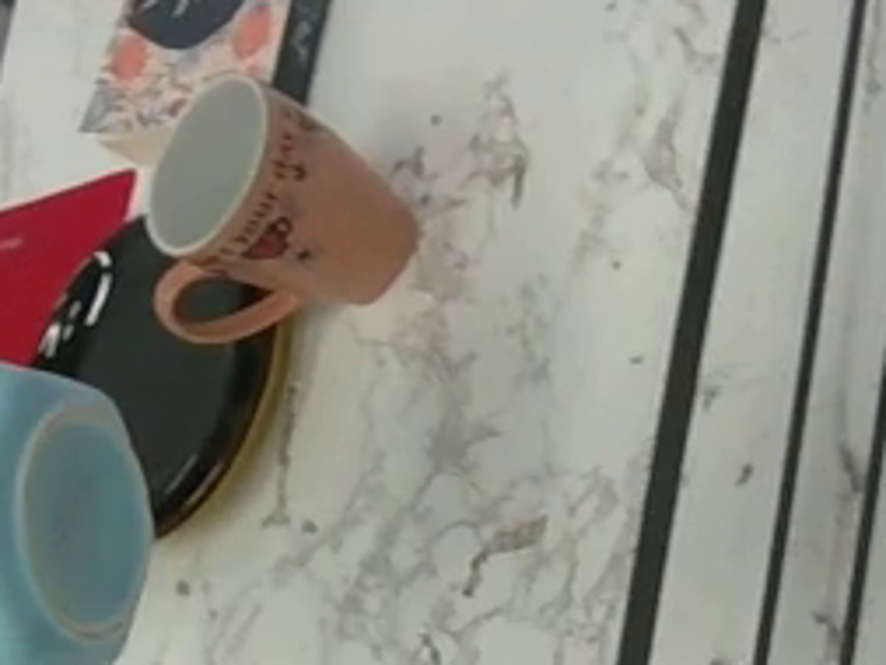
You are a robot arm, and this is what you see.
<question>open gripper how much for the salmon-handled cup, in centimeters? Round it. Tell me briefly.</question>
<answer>About 10 centimetres, judging by the image.</answer>
